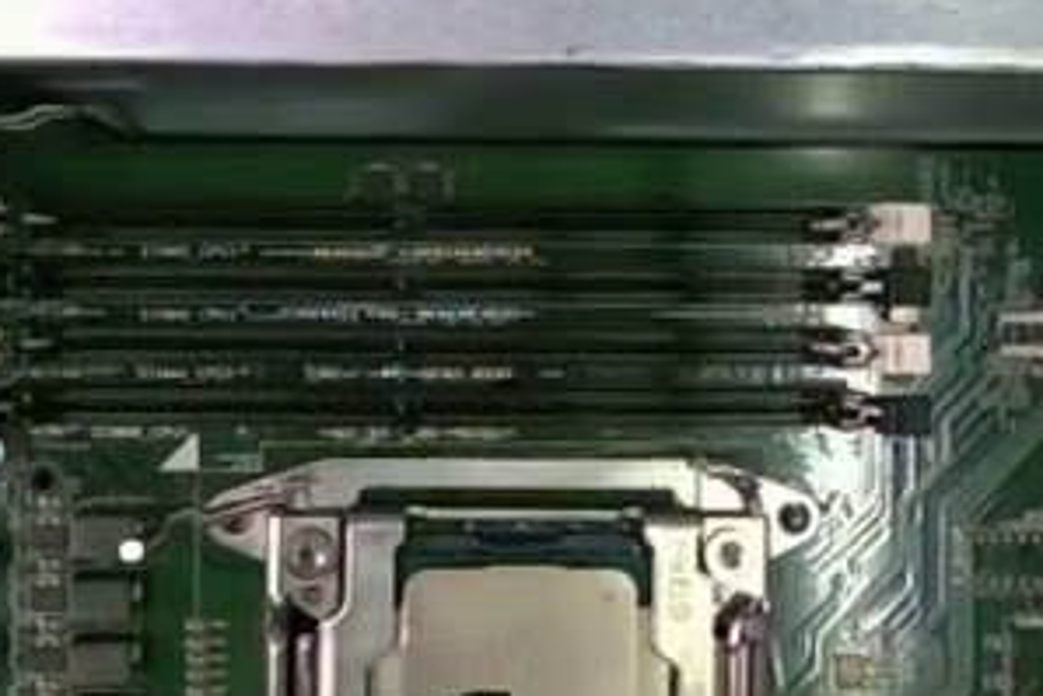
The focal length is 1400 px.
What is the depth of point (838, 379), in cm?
23.1
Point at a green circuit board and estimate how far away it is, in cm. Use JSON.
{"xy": [1037, 596], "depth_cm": 23.6}
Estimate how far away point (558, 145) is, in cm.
23.1
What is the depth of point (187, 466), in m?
0.232
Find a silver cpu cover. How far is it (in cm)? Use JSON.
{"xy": [593, 592], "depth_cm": 22.5}
